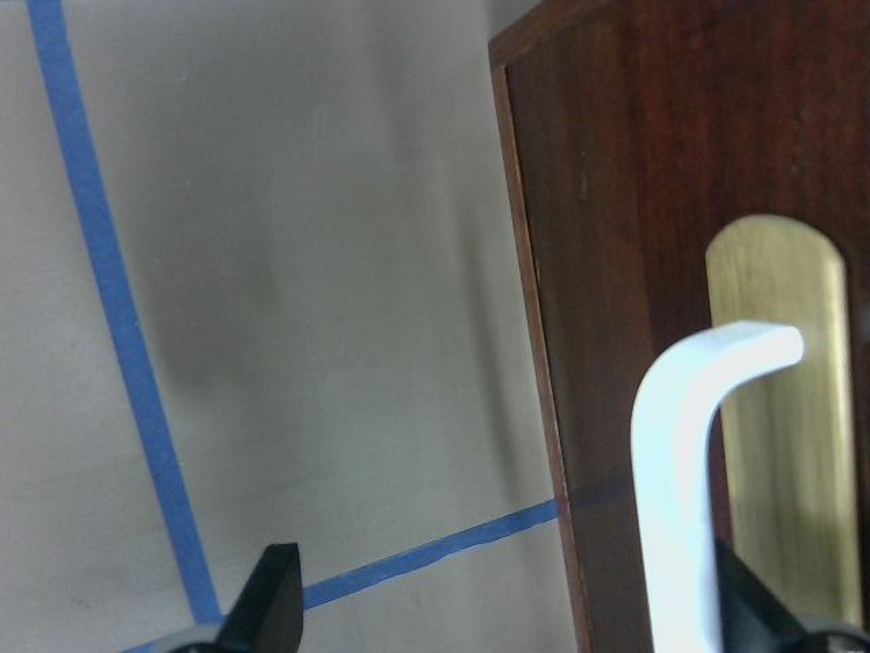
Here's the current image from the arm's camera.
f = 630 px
Side offset from my fingertips to the handle at pixel (687, 381)? Right 3.9cm
